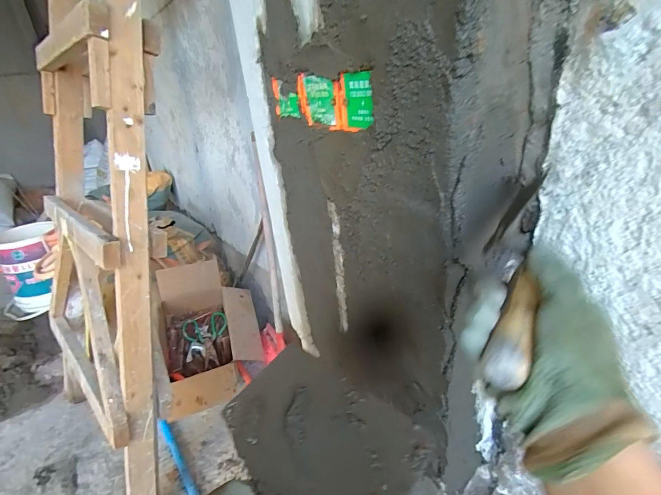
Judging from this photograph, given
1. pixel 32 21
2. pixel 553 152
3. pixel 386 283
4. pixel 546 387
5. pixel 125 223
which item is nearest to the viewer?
pixel 546 387

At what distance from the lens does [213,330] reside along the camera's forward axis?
1160 mm

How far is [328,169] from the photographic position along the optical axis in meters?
0.527

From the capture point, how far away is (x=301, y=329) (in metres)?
0.840

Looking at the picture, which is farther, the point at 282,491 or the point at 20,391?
the point at 20,391

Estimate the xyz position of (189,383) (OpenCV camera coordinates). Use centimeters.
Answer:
(-38.1, 36.9, 94.4)

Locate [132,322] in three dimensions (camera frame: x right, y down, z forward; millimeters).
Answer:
(-359, 135, 630)

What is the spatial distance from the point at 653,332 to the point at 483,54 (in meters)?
0.338

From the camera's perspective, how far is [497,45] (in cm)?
32.9

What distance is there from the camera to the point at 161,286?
1091 millimetres

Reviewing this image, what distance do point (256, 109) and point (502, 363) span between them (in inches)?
22.93

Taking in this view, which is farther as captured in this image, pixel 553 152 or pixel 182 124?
pixel 182 124

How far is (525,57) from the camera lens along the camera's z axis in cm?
36.1

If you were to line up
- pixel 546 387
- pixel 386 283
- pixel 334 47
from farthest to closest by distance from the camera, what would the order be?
pixel 386 283 → pixel 334 47 → pixel 546 387

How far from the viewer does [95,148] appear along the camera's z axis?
6.720 ft

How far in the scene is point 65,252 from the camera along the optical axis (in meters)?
0.815

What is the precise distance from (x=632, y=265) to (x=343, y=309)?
0.417 metres

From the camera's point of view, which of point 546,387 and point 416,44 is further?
point 416,44

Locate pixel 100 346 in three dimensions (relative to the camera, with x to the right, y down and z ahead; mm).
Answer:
(-441, 189, 667)

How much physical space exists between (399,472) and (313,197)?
16.32 inches

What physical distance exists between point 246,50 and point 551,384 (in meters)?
0.644

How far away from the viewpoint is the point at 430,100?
0.348m

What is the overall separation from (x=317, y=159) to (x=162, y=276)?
0.779 meters
